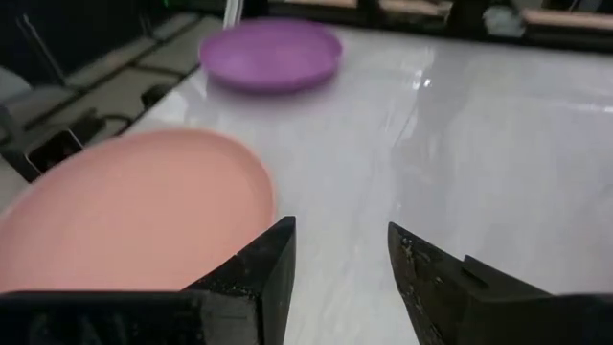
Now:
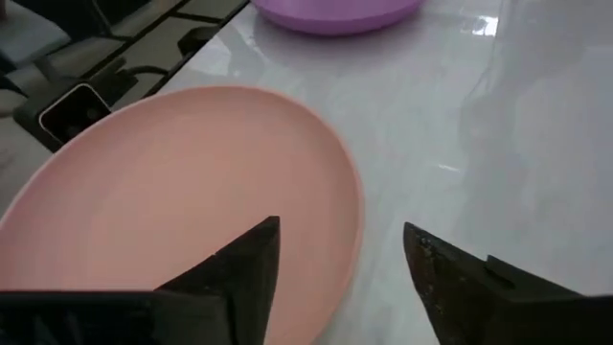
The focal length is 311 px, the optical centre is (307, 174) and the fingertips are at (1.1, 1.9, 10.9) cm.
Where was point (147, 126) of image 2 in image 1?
[115, 161]
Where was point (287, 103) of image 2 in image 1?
[234, 144]
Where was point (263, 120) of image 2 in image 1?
[214, 155]
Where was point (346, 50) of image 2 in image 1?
[282, 103]
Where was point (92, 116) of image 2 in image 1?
[67, 153]
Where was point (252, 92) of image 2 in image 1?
[207, 135]
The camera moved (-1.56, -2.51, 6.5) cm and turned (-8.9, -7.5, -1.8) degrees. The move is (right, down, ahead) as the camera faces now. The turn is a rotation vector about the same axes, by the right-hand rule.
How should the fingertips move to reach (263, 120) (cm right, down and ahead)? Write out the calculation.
In image 1: (214, 155)
Lens distortion: small
Corrected for the turn = (214, 155) rotated by (8.9, 7.5, 1.8) degrees = (257, 105)
Shift in y = 105 − 120 = -15 px
Pixels from centre = 105 − 174 = -69 px
Depth = (focal length × move down − pixels from centre × move ahead) ÷ shift = (311 × (-2.51) − (-69) × 6.5) ÷ (-15) = (-780.61 − (-448.5)) ÷ (-15) = -332.11 ÷ (-15) = 22.1 cm
Right of the camera = (x − centre x) × depth ÷ focal length = (263 − 307) × 22.1 ÷ 311 = -3.1 cm
Down from the camera = (y − centre y) × depth ÷ focal length = (120 − 174) × 22.1 ÷ 311 = -3.8 cm
From the fingertips = (right, down, depth) − fingertips = (-3.1, -3.8, 22.1) − (1.1, 1.9, 10.9) = (-4.2, -5.7, 11.2) cm
Between the fingers? no
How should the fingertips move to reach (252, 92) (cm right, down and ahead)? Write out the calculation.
In image 1: (207, 135)
Lens distortion: small
Corrected for the turn = (207, 135) rotated by (8.9, 7.5, 1.8) degrees = (250, 84)
Shift in y = 84 − 92 = -8 px, too small to triangulate
Estimated depth ≈ 23.2 cm
Right of the camera = (x − centre x) × depth ÷ focal length = (252 − 307) × 23.2 ÷ 311 = -4.1 cm
Down from the camera = (y − centre y) × depth ÷ focal length = (92 − 174) × 23.2 ÷ 311 = -6.1 cm
From the fingertips = (right, down, depth) − fingertips = (-4.1, -6.1, 23.2) − (1.1, 1.9, 10.9) = (-5.2, -8.0, 12.3) cm
Between the fingers? no
